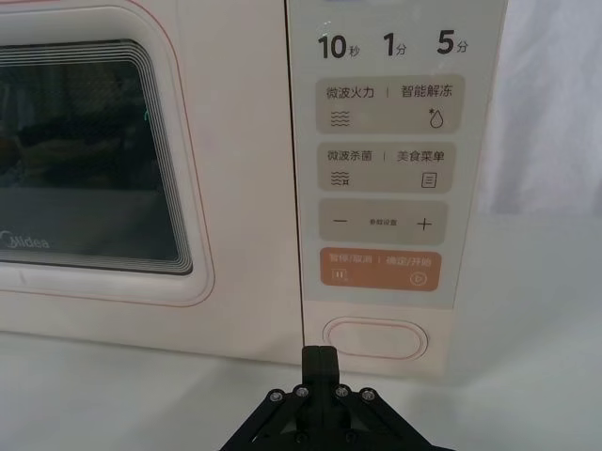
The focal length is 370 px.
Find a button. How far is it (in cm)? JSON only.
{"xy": [374, 338], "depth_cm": 20.6}
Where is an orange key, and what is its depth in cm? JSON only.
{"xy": [380, 269], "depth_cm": 18.5}
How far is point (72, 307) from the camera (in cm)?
24.1
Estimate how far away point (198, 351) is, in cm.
24.0
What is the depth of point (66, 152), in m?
0.196
